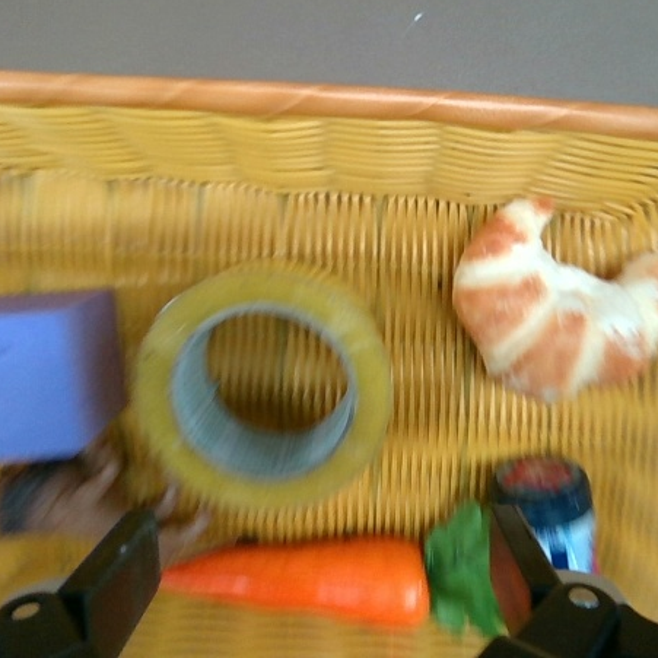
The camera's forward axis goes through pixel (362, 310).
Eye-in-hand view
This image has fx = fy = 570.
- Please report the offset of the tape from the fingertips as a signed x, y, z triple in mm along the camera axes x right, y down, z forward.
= (-51, 10, 97)
